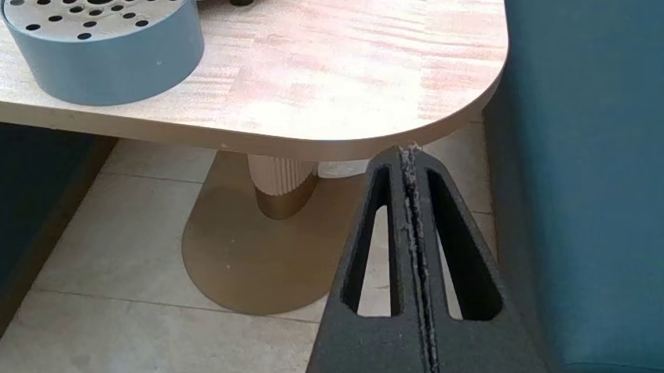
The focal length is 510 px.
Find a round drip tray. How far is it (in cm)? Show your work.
Pixel: (103, 24)
Edge pixels: (17, 43), (196, 9)
Apparent size = sqrt((196 - 17)^2 + (43 - 9)^2) = 182 px
Actual size: about 11.2 cm
Depth = focal length * actual size / apparent size = 510 * 11.2 / 182 = 31.4 cm
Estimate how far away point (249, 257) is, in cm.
110.6
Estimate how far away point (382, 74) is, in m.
0.373
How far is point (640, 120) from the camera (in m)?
0.813
